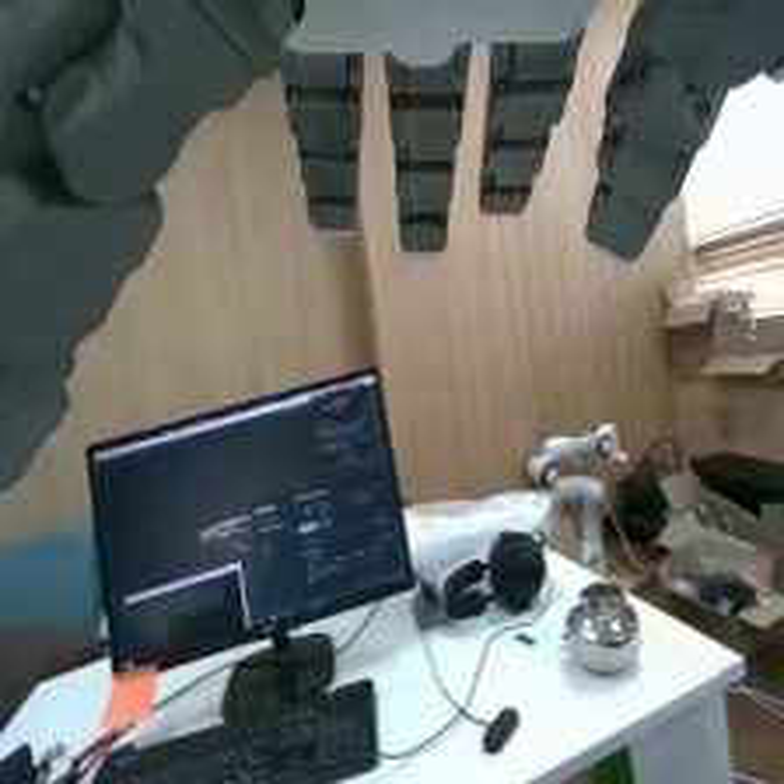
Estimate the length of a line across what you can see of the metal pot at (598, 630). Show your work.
True size: about 10.4 cm
Edge pixels: (568, 630), (638, 630)
Apparent size = 638 - 568 = 70 px
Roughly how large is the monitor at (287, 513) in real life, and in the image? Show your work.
True size: about 53.6 cm
Edge pixels: (101, 564), (398, 483)
Apparent size = sqrt((398 - 101)^2 + (564 - 483)^2) = 308 px
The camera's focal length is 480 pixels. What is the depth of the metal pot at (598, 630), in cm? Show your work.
Distance = focal length * true size / apparent size = 480 * 10.4 / 70 = 71.3 cm
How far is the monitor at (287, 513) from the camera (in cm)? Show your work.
Distance = focal length * true size / apparent size = 480 * 53.6 / 308 = 83.5 cm
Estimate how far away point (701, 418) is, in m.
3.191
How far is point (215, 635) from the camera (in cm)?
84.4
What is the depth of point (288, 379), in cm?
253.9
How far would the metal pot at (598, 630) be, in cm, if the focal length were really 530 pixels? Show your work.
Distance = focal length * true size / apparent size = 530 * 10.4 / 70 = 78.7 cm
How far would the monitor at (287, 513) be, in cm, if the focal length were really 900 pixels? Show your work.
Distance = focal length * true size / apparent size = 900 * 53.6 / 308 = 156.6 cm
